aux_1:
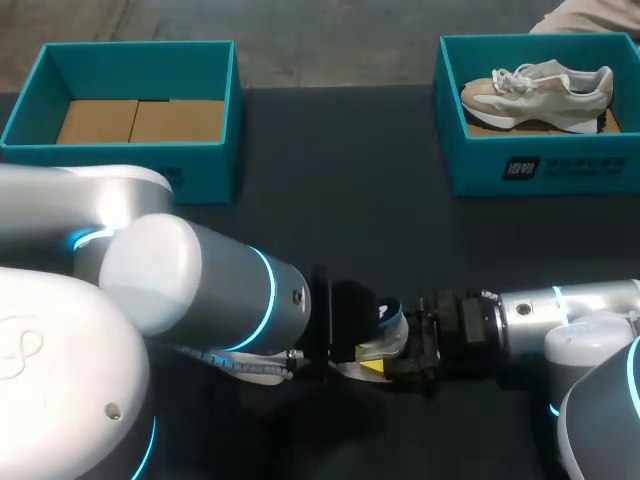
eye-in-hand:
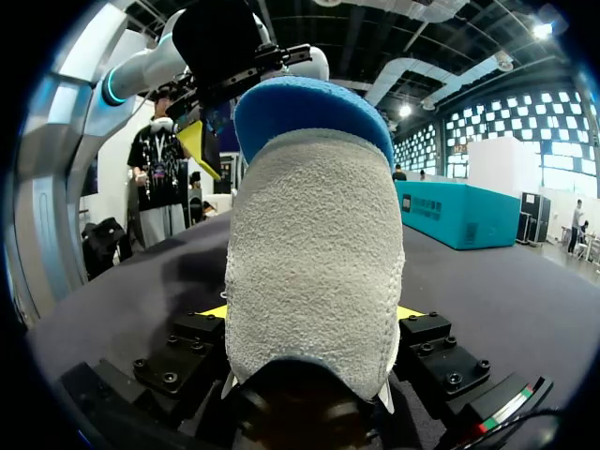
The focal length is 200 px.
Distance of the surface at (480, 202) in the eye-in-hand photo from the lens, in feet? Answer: I'd say 1.0 feet.
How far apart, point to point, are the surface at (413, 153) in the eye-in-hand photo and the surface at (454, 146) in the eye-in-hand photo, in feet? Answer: That's roughly 5.6 feet.
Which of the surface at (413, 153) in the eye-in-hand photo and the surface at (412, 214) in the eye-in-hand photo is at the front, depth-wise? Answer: Closer: the surface at (412, 214) in the eye-in-hand photo
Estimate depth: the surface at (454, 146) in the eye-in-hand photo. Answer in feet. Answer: Its depth is about 15.3 feet.
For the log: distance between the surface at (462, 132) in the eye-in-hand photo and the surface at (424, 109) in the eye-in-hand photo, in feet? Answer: About 5.6 feet.
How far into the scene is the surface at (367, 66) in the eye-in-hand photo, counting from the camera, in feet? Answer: Approximately 12.7 feet.
